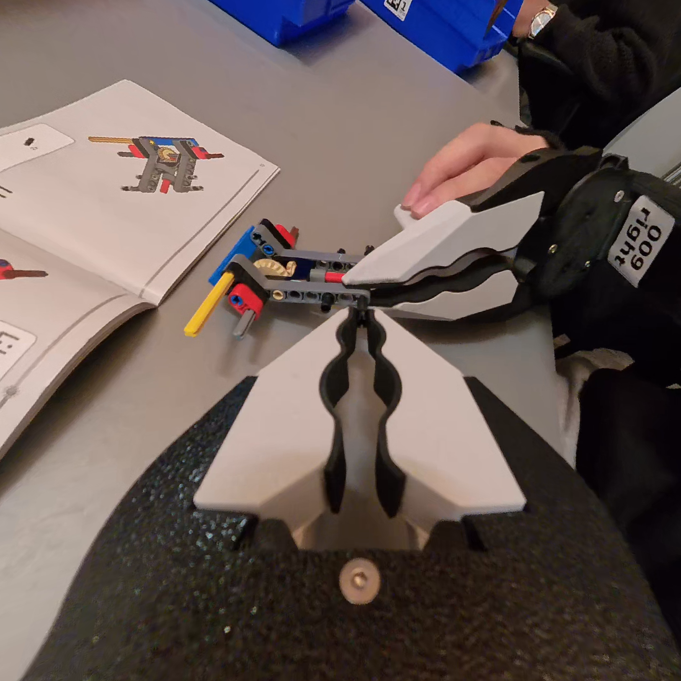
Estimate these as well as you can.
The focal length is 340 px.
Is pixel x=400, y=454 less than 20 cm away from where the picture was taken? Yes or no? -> yes
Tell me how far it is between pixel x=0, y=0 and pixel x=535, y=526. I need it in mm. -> The distance is about 372 mm.
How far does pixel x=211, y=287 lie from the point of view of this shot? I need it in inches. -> It's 7.1 in away.
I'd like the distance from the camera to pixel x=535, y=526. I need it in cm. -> About 5.8 cm.
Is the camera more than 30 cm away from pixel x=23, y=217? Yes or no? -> no
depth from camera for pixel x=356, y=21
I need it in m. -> I'd say 0.429 m.
